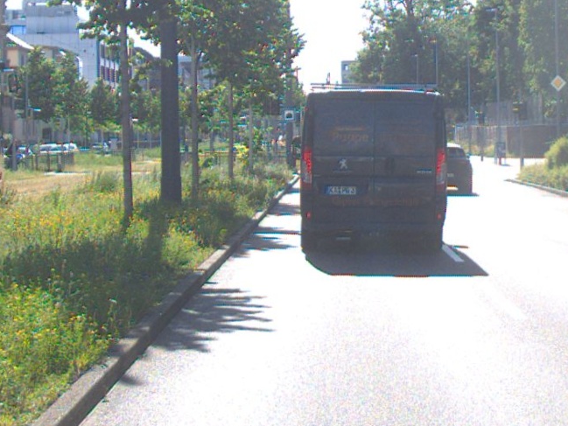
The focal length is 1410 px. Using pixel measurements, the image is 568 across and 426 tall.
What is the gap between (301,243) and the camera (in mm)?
21030

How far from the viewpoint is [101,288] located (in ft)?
34.4

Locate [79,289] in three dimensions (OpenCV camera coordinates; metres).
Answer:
(-1.56, 0.55, 10.93)

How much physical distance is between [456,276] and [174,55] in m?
10.4

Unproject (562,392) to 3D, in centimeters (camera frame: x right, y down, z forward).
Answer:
(173, 106, 877)

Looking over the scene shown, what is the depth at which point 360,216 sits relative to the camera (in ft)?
61.6

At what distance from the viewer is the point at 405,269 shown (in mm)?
16772

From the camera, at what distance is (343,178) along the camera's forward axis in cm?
1874

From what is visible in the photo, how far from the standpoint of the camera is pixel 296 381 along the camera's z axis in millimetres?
9018

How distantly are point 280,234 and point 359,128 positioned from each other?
14.8ft

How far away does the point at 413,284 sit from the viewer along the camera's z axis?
15.0 meters

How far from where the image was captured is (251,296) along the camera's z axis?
13885 millimetres

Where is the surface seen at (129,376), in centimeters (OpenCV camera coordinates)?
(-98, 99, 916)

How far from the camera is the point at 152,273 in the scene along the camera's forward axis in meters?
14.0
